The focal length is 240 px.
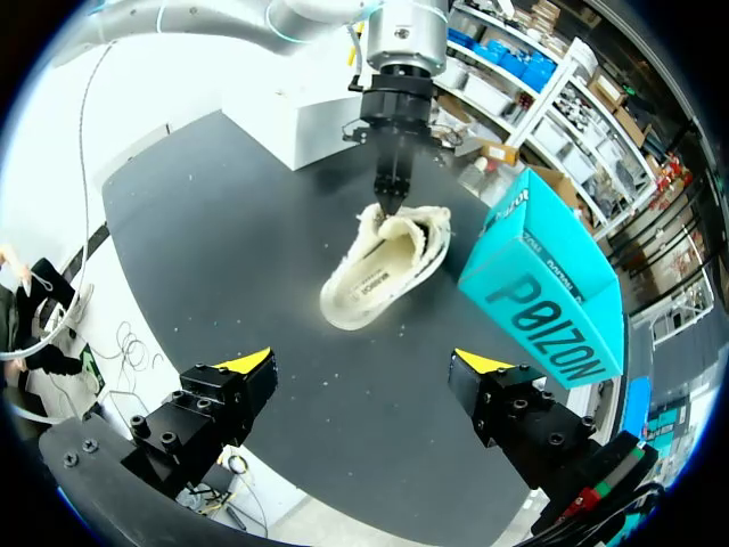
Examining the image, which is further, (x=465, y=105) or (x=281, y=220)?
(x=465, y=105)

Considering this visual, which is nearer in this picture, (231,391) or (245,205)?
(231,391)

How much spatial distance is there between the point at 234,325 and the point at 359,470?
0.823ft

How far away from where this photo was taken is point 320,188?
42.1 centimetres

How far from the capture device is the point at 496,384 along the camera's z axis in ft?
0.23

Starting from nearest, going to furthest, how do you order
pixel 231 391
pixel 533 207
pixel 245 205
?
pixel 231 391 → pixel 245 205 → pixel 533 207

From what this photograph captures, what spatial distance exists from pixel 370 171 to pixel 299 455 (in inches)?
20.19

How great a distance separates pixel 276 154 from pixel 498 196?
5.460 feet

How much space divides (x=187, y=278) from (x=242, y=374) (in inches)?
11.81

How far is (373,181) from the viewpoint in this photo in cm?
46.3

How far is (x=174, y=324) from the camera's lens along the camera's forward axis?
25.0 centimetres

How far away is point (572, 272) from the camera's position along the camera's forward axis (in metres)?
0.46

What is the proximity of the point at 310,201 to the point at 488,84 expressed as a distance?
1916mm

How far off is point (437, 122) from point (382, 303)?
7.522 feet

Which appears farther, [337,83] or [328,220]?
[337,83]

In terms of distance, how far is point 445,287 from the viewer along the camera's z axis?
0.39 metres

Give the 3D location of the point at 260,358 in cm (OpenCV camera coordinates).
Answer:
(-4.7, 4.0, 9.6)

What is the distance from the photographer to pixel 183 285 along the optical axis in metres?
0.28

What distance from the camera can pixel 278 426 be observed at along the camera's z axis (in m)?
0.23

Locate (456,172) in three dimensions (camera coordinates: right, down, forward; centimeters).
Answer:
(68.7, -74.0, 162.8)

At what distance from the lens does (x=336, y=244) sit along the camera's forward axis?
37.3 cm

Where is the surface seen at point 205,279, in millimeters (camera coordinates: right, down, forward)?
(-230, 14, 292)

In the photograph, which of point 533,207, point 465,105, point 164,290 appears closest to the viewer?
point 164,290
